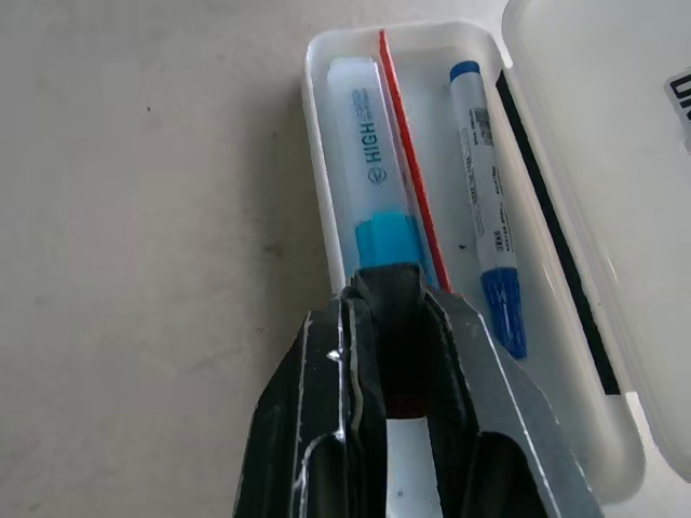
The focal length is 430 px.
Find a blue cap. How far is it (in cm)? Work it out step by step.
Pixel: (504, 308)
Opposite edges: (490, 315), (520, 311)
Apparent span = √((520 - 490)² + (315 - 311)²) = 30 px
Real span ≈ 1.0 cm
Depth = focal length · real span / apparent span = 430 · 1.0 / 30 = 14.3 cm
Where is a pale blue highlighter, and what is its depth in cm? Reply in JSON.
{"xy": [367, 151], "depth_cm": 17.0}
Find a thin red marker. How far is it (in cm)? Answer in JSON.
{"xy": [405, 141], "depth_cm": 17.2}
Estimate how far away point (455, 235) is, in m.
0.166
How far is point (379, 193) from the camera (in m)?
0.163
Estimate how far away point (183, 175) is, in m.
0.180
